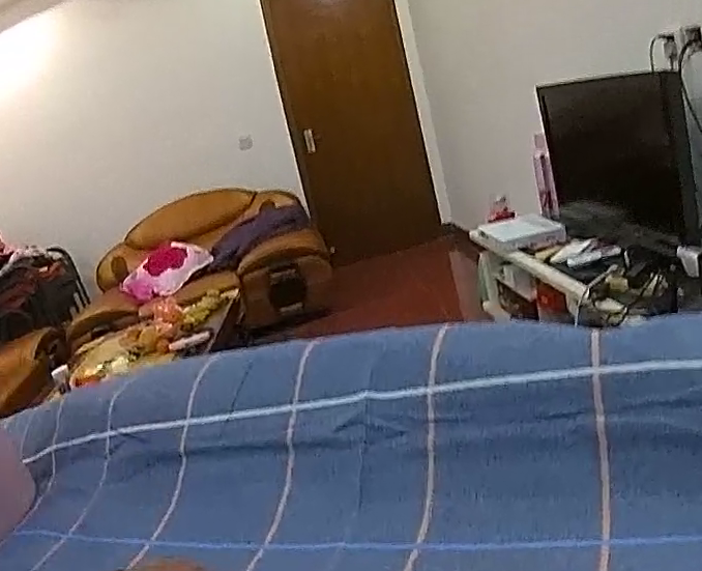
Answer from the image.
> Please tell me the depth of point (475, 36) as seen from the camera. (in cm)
About 301cm.
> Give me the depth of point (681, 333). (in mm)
About 288mm.
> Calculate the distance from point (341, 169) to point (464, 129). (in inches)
About 41in.
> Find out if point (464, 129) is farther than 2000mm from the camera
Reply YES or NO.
YES.
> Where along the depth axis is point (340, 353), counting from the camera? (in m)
About 0.38m.
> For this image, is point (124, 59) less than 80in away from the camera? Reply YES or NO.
NO.
